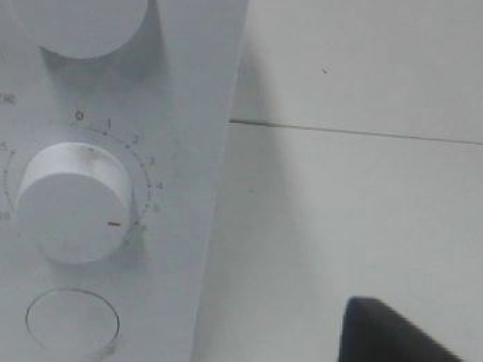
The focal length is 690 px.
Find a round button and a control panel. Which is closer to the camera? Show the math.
Round button: at (72, 322), depth ≈ 26.4 cm
Control panel: at (105, 102), depth ≈ 21.4 cm
Comparison: 21.4 < 26.4
Closer to the camera: control panel
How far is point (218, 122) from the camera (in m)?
0.22
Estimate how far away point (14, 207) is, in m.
0.24
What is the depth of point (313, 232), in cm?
40.3
